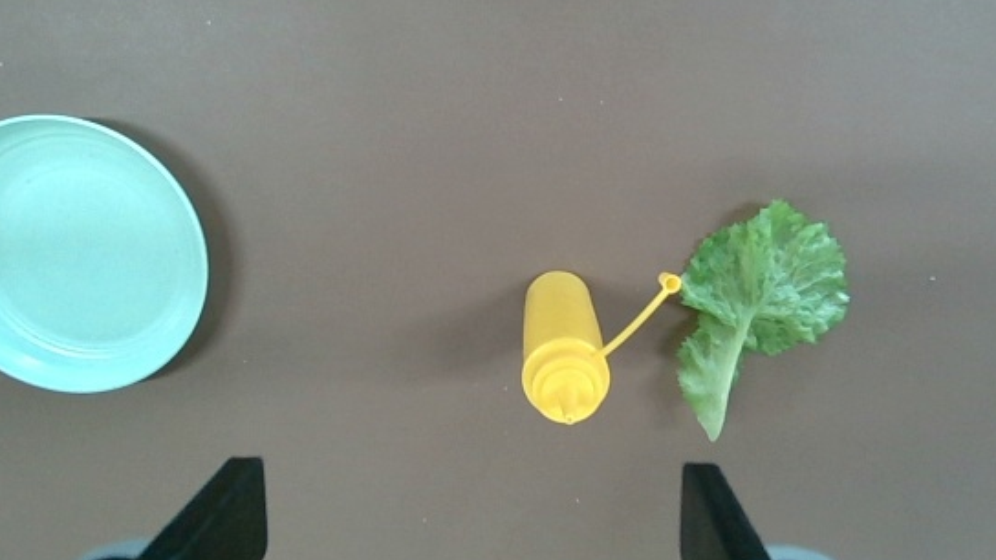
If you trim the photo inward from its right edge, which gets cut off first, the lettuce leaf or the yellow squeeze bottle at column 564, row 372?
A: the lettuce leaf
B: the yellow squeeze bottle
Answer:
A
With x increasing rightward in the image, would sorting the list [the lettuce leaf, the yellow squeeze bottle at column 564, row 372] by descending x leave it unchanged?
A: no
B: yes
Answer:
B
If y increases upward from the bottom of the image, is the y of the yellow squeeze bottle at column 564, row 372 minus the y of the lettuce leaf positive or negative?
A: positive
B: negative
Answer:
B
